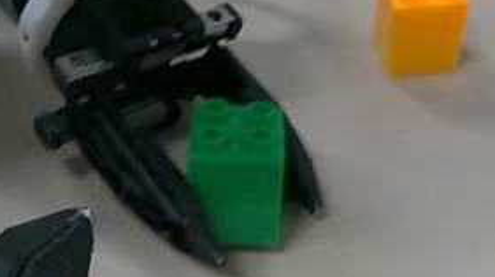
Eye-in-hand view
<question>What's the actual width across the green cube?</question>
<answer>0.030 metres.</answer>
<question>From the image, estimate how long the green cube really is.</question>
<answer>0.046 metres.</answer>
